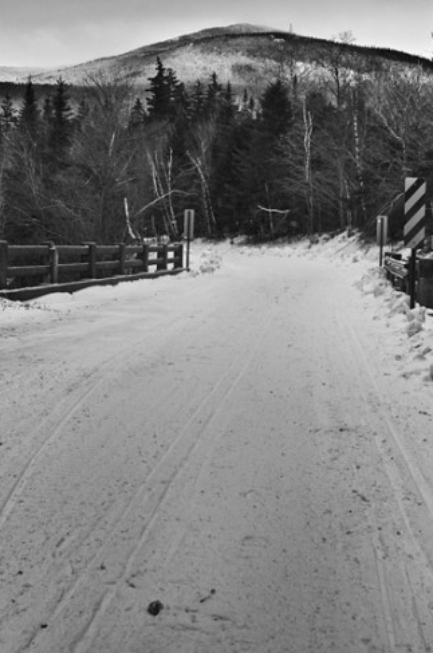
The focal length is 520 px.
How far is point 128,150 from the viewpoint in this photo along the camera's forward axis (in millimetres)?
26193

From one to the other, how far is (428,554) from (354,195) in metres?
34.9

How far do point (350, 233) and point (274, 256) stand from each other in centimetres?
580

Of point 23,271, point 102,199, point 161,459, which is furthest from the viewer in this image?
point 102,199

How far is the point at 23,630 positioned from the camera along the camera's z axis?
201cm

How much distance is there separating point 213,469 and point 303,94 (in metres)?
39.9

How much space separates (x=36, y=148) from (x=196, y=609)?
37.0 meters

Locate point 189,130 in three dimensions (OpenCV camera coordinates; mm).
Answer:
(-2638, -19331, 49656)

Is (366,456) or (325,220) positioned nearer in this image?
(366,456)

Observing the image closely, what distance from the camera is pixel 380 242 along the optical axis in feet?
71.0

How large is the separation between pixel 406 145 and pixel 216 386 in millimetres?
25755

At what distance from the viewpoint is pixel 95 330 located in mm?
7837

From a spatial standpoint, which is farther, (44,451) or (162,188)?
(162,188)

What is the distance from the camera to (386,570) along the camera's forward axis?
242 cm

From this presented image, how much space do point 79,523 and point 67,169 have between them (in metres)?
27.8

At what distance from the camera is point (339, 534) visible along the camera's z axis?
2722mm

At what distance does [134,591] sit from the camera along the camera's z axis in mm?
2244

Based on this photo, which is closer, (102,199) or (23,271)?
(23,271)

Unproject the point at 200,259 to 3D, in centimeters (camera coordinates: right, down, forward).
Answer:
(-88, -374, 2827)

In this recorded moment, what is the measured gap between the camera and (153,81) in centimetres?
6374

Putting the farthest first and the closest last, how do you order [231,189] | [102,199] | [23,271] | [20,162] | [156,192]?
[231,189] → [156,192] → [20,162] → [102,199] → [23,271]

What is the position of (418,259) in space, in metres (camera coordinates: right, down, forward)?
(3.78, -1.27, 9.55)

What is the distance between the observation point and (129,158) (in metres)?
25.6
